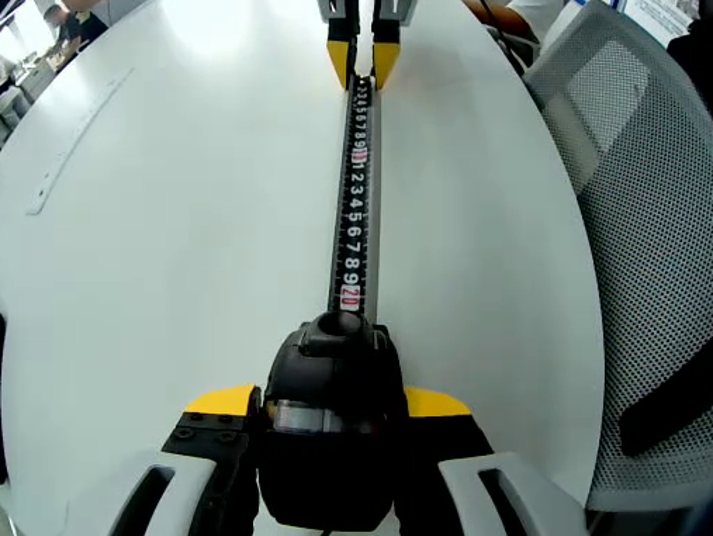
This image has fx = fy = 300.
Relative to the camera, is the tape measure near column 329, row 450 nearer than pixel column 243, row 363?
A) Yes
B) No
A
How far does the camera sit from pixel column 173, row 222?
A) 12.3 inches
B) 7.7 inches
B
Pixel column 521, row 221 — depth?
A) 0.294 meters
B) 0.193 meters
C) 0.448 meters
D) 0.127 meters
B
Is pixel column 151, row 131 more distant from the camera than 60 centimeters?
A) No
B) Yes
A
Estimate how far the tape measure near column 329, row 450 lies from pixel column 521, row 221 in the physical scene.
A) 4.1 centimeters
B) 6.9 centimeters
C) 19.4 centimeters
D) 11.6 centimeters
C
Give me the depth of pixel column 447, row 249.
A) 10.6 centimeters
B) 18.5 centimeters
B
